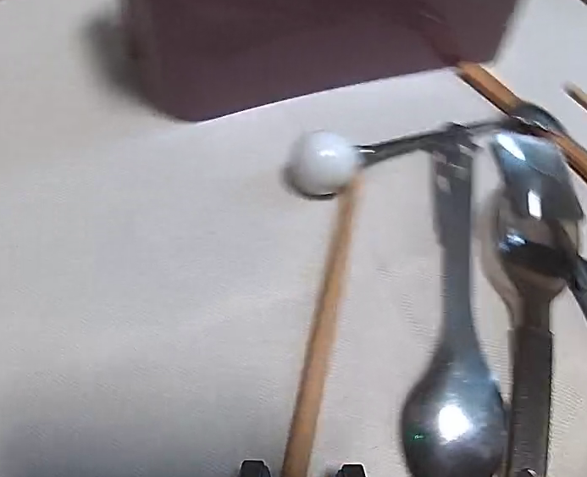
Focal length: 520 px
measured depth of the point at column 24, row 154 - 194 millimeters
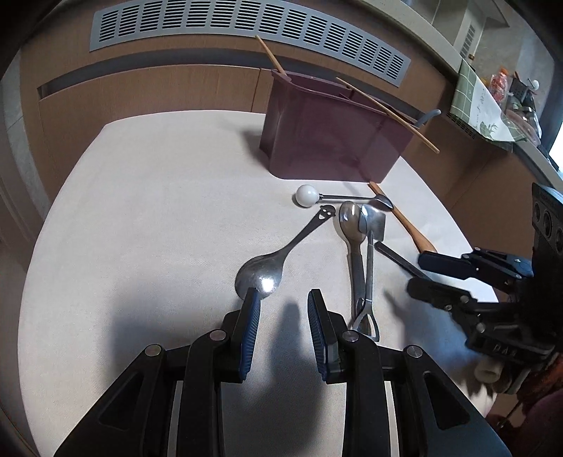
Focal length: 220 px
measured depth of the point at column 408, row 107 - 376 millimeters
